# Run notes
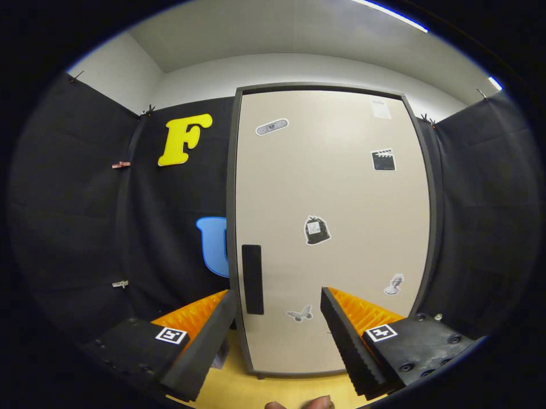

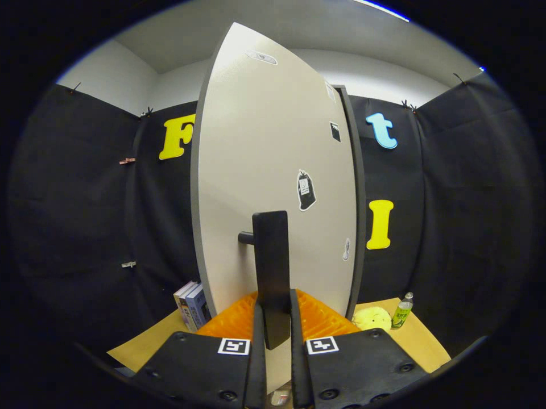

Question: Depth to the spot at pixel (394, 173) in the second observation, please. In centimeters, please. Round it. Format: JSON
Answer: {"value_cm": 86}

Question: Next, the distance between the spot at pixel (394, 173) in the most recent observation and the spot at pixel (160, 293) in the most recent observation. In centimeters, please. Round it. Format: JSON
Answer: {"value_cm": 156}

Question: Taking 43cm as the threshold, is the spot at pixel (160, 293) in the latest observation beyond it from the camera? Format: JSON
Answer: {"value": true}

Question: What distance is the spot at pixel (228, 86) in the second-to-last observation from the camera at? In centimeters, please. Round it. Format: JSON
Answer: {"value_cm": 92}

